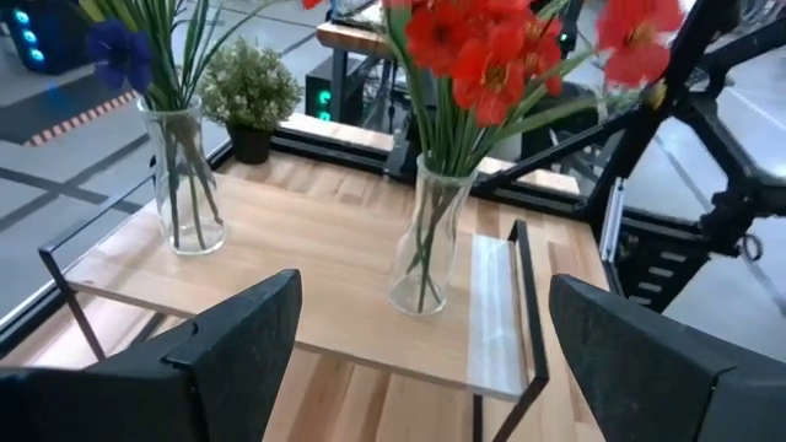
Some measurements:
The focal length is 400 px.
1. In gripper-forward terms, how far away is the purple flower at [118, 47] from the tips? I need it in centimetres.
13.5 centimetres
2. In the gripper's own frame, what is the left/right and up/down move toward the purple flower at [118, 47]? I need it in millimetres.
left 160 millimetres; up 73 millimetres
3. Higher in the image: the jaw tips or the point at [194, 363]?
the jaw tips
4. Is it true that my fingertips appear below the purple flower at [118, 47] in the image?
yes
